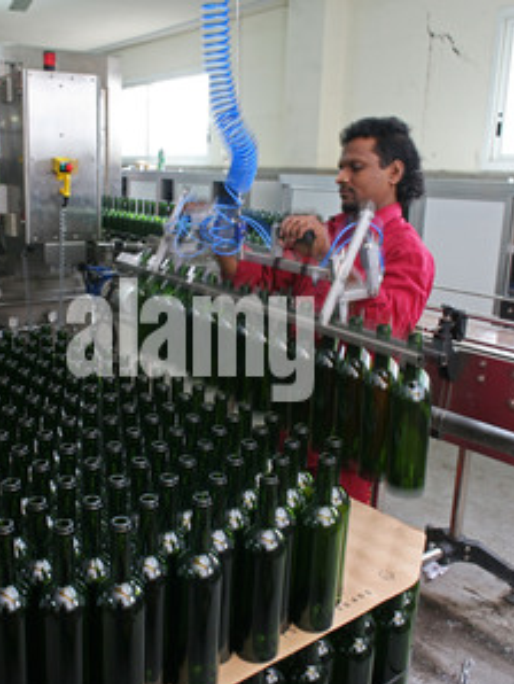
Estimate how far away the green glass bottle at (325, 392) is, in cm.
161.2
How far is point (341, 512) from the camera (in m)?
1.309
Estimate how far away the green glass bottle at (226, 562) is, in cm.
113.6
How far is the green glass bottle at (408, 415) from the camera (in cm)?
148.7
